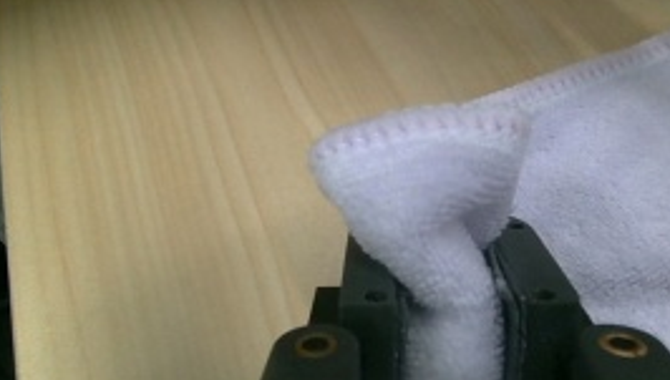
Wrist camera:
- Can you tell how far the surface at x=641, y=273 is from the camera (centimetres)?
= 9
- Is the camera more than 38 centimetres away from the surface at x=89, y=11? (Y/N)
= N
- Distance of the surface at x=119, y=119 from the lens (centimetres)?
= 17
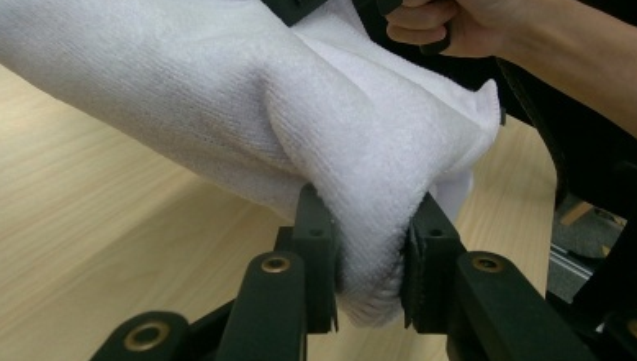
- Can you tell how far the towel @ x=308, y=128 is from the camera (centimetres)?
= 9
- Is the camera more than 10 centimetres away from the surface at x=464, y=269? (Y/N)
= N
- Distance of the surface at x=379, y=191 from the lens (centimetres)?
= 9
